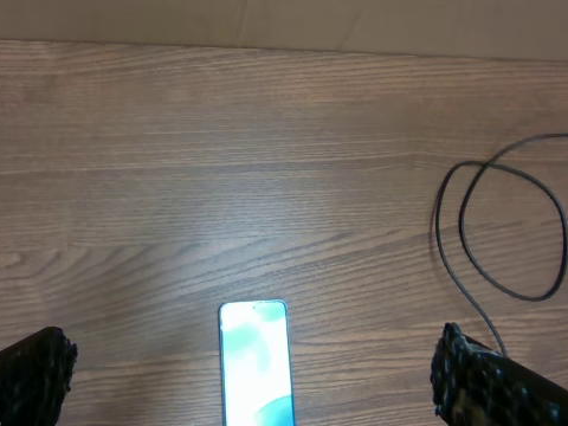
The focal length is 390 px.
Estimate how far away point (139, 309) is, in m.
0.415
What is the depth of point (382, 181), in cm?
51.0
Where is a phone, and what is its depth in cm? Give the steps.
Position in the image: (255, 350)
Edge pixels: (221, 365), (290, 362)
Size in pixels = √((290 − 221)² + (365 − 362)²) = 69 px
Real size ≈ 7.6 cm
Depth = focal length × real size ÷ size in pixels = 390 × 7.6 ÷ 69 = 43.0 cm
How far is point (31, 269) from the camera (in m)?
0.403
